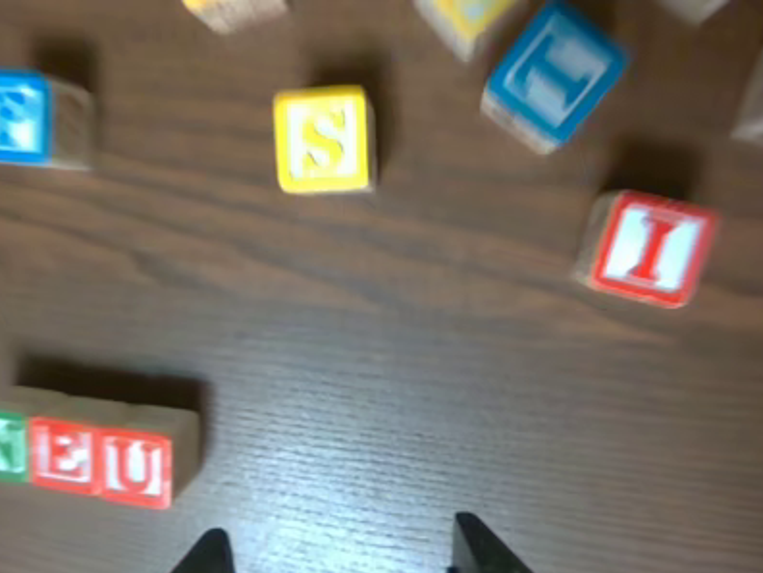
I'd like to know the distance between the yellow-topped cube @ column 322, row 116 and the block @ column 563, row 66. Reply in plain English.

Just about 7.4 cm.

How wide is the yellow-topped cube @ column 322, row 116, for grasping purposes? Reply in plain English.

I'd say 3.1 cm.

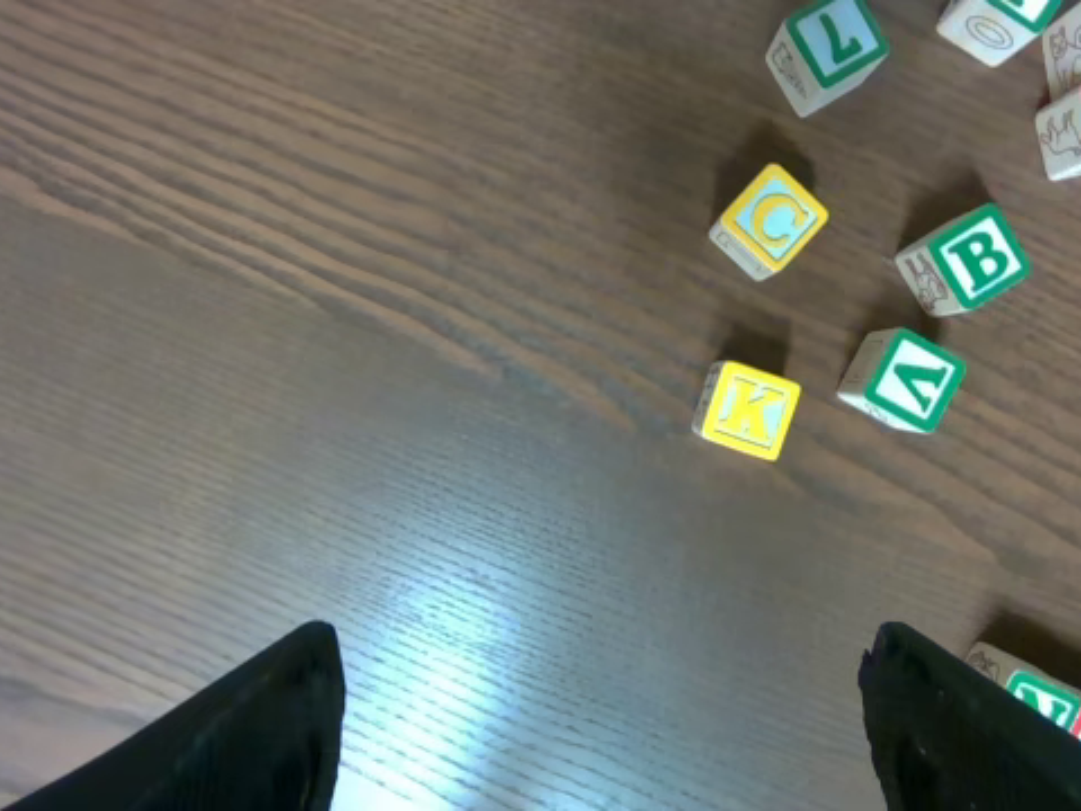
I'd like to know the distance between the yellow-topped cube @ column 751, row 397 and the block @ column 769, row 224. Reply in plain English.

Just about 6.4 cm.

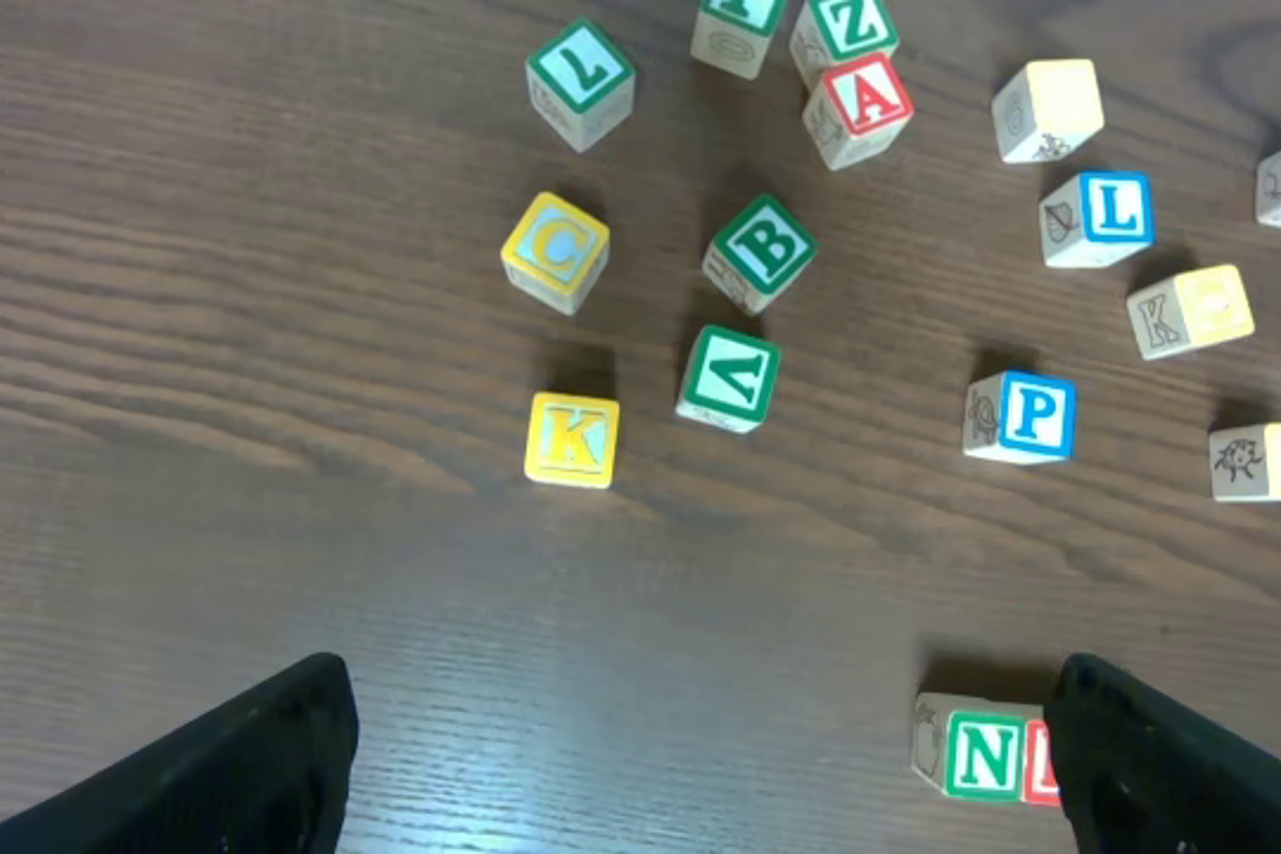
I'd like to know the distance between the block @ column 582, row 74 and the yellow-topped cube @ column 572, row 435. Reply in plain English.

Just about 13.5 cm.

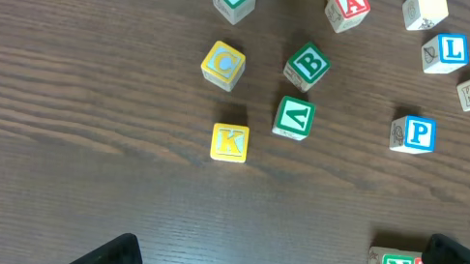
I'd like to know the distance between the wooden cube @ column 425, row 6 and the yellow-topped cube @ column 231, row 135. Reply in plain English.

Just about 22.8 cm.

